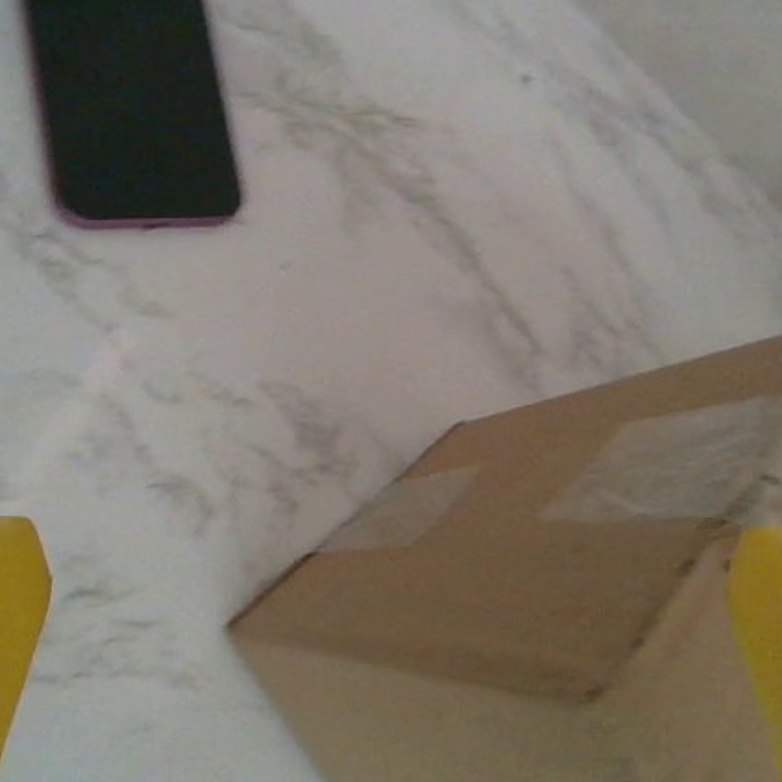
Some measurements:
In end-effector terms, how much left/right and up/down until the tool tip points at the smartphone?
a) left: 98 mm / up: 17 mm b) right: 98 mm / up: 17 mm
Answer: a
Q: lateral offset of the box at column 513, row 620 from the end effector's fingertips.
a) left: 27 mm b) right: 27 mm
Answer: b
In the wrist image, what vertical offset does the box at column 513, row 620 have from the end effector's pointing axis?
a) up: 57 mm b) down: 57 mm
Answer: b
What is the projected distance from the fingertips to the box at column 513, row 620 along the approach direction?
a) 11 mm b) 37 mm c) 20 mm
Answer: b
